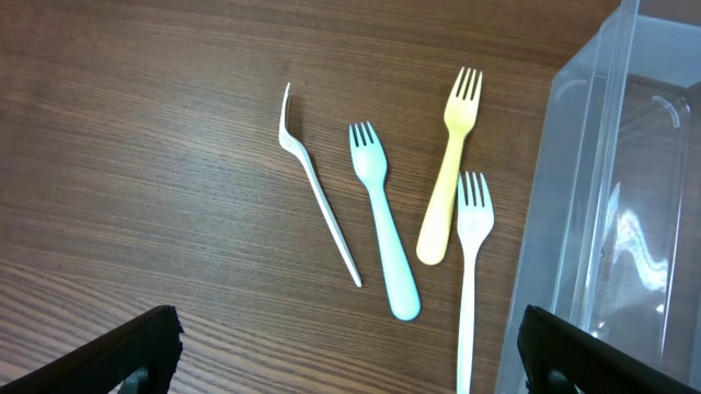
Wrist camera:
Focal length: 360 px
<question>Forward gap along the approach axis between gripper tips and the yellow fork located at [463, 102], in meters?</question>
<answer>approximately 0.222 m</answer>
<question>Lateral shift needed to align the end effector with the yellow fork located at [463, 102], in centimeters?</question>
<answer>right 9.1 cm</answer>
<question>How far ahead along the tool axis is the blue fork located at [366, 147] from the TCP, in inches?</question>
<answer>approximately 7.7 in</answer>
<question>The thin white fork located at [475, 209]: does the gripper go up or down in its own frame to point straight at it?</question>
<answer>down</answer>
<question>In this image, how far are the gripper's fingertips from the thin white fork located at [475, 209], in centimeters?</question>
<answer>approximately 19.7 cm</answer>
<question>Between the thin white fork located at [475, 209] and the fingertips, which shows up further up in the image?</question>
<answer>the thin white fork located at [475, 209]</answer>
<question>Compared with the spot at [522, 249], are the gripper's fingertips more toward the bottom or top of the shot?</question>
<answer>bottom</answer>
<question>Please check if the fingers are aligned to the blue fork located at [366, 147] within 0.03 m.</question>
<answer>yes</answer>
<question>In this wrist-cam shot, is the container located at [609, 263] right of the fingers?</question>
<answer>yes</answer>
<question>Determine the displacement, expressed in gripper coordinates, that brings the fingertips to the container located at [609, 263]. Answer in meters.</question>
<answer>right 0.198 m, down 0.091 m, forward 0.150 m</answer>
